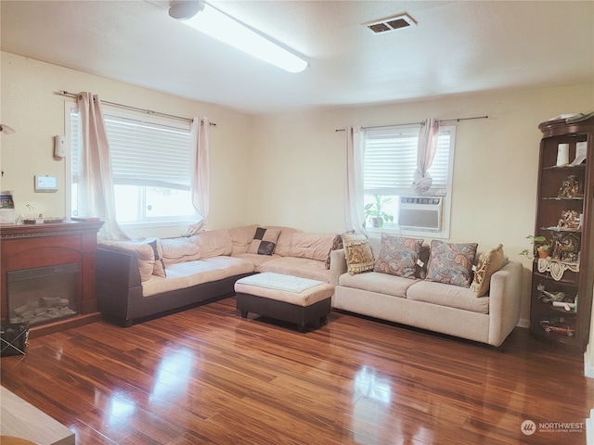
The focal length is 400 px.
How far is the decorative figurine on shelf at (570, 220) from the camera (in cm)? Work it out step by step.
Edge pixels: (558, 220), (581, 220)
Real size ~ 22.3 cm
Size in pixels = 581 - 558 = 23 px
Depth = focal length * real size / size in pixels = 400 * 22.3 / 23 = 387.8 cm
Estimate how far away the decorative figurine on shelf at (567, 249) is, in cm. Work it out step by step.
Edge pixels: (566, 232), (566, 261)
Real size ~ 28.9 cm
Size in pixels = 261 - 232 = 29 px
Depth = focal length * real size / size in pixels = 400 * 28.9 / 29 = 398.6 cm
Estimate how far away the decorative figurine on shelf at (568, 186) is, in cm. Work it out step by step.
Edge pixels: (557, 191), (582, 191)
Real size ~ 24.1 cm
Size in pixels = 582 - 557 = 25 px
Depth = focal length * real size / size in pixels = 400 * 24.1 / 25 = 385.6 cm
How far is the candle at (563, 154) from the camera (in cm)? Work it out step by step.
Edge pixels: (564, 143), (561, 166)
Real size ~ 22.3 cm
Size in pixels = sqrt((564 - 561)**2 + (166 - 143)**2) = 23 px
Depth = focal length * real size / size in pixels = 400 * 22.3 / 23 = 387.8 cm
